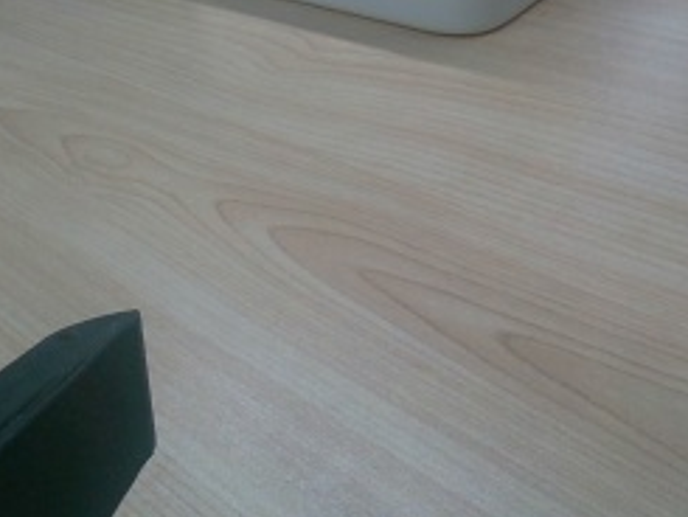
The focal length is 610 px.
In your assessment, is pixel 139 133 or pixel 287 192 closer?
pixel 287 192

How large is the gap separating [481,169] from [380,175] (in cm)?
3.7

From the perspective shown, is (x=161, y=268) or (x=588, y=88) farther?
(x=588, y=88)

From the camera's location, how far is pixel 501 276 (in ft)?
0.599

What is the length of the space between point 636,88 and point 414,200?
0.119 m

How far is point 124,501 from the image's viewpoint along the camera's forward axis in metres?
0.143

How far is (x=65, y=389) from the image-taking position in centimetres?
7.3

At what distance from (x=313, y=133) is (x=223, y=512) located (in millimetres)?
162

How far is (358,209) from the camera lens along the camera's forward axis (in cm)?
21.6

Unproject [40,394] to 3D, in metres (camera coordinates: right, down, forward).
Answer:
(-0.034, 0.016, 0.071)

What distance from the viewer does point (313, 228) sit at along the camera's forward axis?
0.210m

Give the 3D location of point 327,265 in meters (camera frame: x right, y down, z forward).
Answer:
(-0.005, 0.002, 0.196)

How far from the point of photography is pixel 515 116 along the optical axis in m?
0.249

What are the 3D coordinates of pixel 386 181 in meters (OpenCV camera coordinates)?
(0.016, -0.028, 0.227)

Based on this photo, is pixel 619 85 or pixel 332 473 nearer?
pixel 332 473

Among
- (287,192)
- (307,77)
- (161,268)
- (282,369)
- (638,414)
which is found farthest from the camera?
(307,77)

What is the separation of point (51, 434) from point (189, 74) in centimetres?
27.1

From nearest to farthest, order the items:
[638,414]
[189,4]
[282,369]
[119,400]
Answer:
1. [119,400]
2. [638,414]
3. [282,369]
4. [189,4]

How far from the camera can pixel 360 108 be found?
26.9cm

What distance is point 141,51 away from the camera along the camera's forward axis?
0.342 m

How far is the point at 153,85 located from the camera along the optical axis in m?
0.309

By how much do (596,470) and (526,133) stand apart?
14.5cm

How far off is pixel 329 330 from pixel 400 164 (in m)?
0.085
